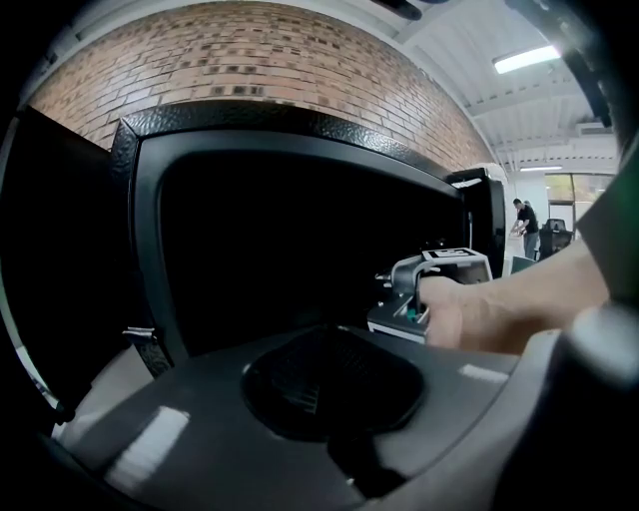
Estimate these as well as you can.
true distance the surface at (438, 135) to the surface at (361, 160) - 1235 mm
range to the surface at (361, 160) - 78 mm
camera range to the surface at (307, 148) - 64 mm
